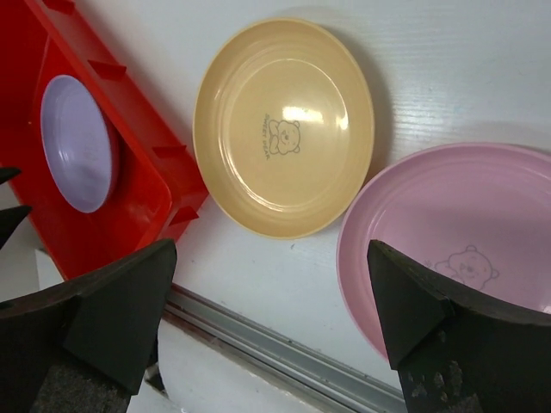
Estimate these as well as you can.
<question>Check whether the distance from the camera to the point at (527, 117) is below 540mm.</question>
<answer>yes</answer>
<question>Okay, the point at (248, 161) versus the point at (350, 308): which one's closer to the camera?</question>
<answer>Looking at the point at (248, 161) and the point at (350, 308), what sits nearer the lens is the point at (350, 308).</answer>
<question>the point at (472, 237) further from lens than the point at (480, 388)</question>
<answer>yes</answer>
<question>What depth does the camera see the point at (493, 73) at in millimetres?</question>
<answer>From the viewpoint of this photo, the point at (493, 73) is 232mm away.</answer>
<question>how far away is the point at (122, 190) from the camera in this shot
(in millimetres)</question>
<answer>Looking through the camera, the point at (122, 190) is about 490mm away.</answer>
